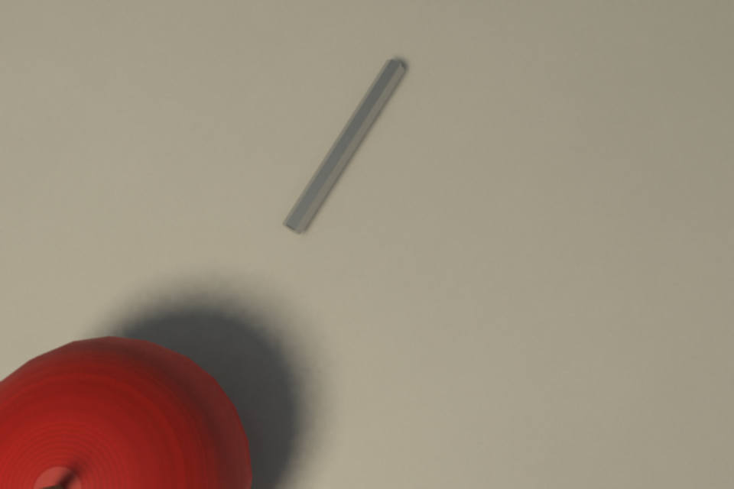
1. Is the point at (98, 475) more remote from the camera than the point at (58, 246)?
No
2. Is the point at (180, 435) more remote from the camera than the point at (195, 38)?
No
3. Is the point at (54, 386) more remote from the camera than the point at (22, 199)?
No
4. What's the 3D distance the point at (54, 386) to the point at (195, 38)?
~11.1 cm
